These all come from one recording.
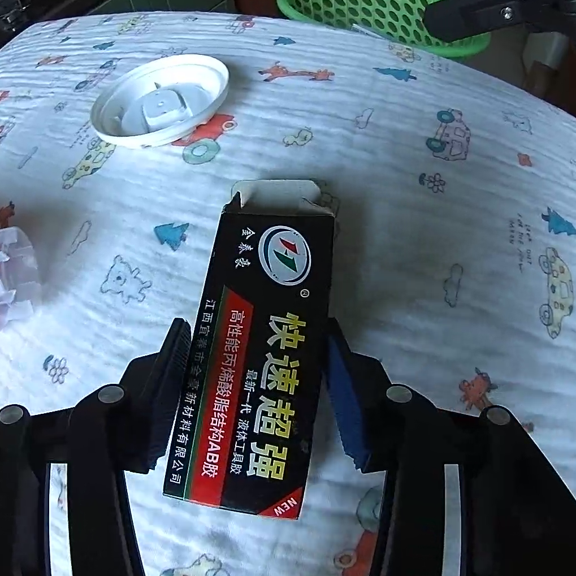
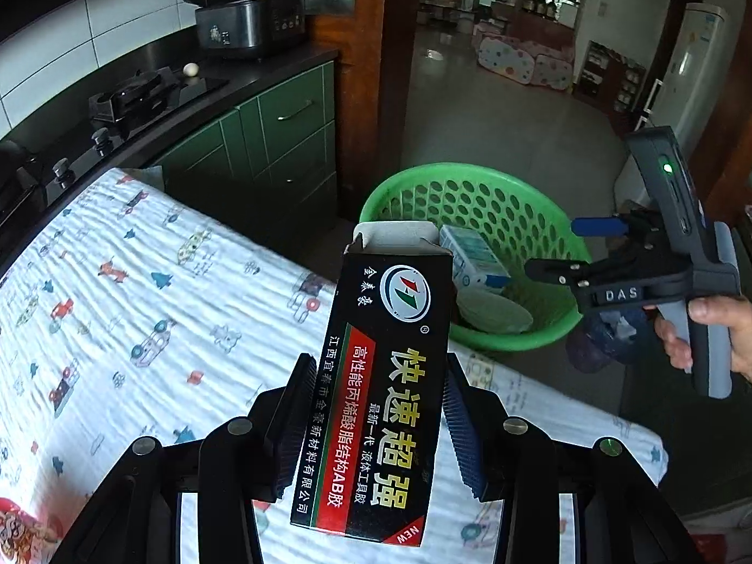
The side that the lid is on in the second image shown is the right.
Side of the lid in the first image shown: left.
